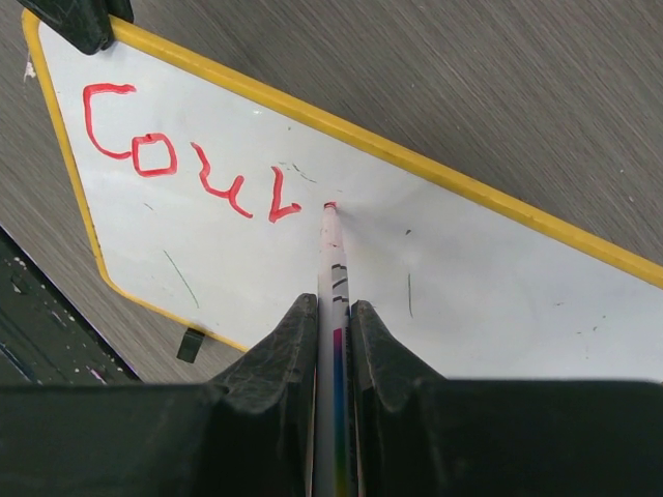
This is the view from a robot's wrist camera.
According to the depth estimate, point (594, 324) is 18 centimetres from the camera.
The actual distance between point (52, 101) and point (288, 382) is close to 19 centimetres.
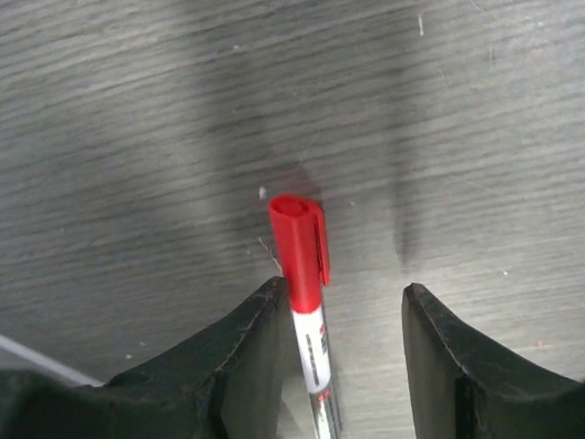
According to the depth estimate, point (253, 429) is 9 centimetres from the camera.
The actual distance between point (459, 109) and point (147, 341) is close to 14 centimetres.
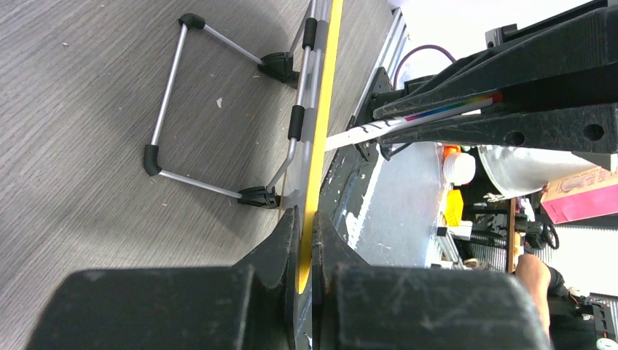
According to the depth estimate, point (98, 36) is 24 centimetres from the camera.
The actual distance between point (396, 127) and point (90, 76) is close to 22 centimetres.
